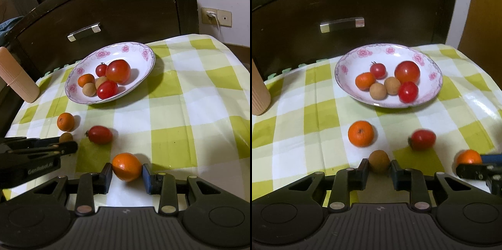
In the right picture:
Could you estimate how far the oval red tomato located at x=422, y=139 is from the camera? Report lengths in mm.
171 millimeters
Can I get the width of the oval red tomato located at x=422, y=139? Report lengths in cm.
3.6 centimeters
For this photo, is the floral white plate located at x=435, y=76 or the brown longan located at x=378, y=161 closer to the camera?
The brown longan
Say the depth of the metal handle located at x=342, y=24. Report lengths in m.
0.226 meters
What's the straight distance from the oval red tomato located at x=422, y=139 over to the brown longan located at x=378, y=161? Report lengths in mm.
63 millimeters
